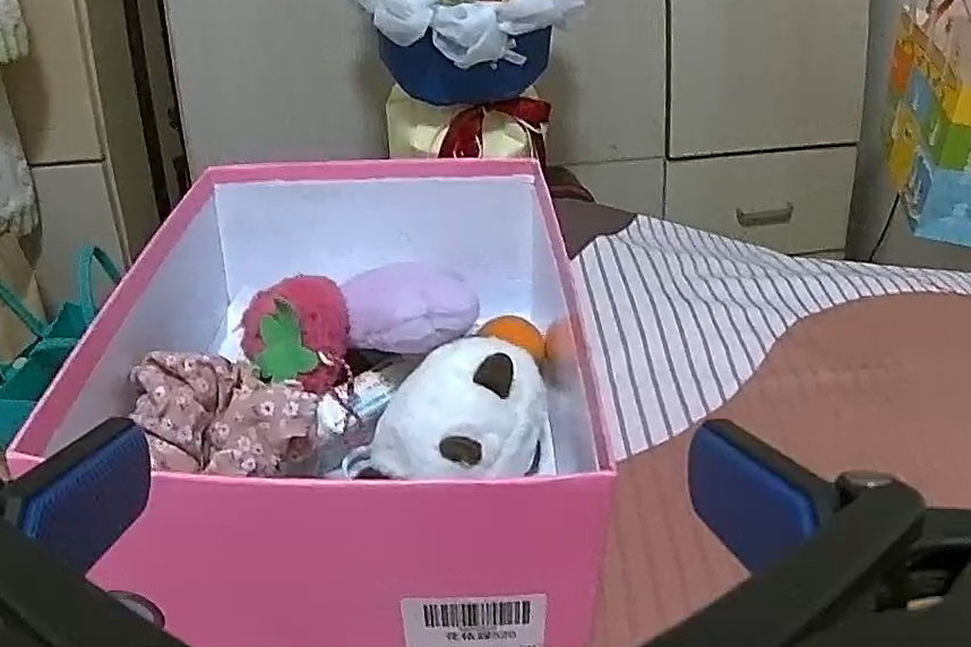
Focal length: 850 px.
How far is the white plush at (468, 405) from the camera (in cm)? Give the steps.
True size ≈ 7.5 cm
Opposite edges: (385, 407), (548, 405)
Size in pixels = √((548 - 385)² + (407 - 405)²) = 163 px
Distance from the camera = focal length · true size / size in pixels = 850 · 7.5 / 163 = 39.1 cm
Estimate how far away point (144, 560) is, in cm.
27.2
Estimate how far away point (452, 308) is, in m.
0.385
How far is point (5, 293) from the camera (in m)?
1.161
